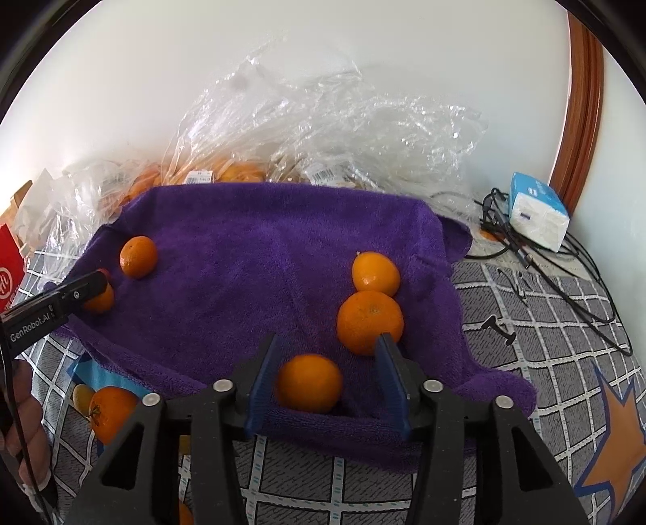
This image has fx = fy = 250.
**Estimate the camera's range to the surface at (224,148). Give it in centimeters.**
30 centimeters

**Please report the distance between the lens and the surface at (453,222). Give it in centimeters.**
21 centimeters

**Pick the nearer of the surface at (186,103) and the surface at (311,191).**
the surface at (311,191)

**Let me check the distance from the surface at (311,191) to the surface at (224,148). Give it in centimeters.**
17 centimeters

